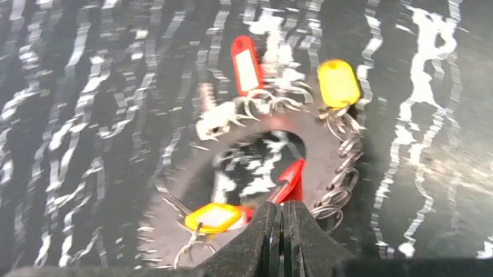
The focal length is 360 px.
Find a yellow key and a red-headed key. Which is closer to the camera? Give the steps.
Yellow key: pixel (338, 84), depth ≈ 22.8 cm
Red-headed key: pixel (247, 69), depth ≈ 27.3 cm
Compare the depths: 22.8 < 27.3
Closer: yellow key
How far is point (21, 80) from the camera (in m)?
0.416
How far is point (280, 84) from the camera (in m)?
0.268
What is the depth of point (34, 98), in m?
0.400
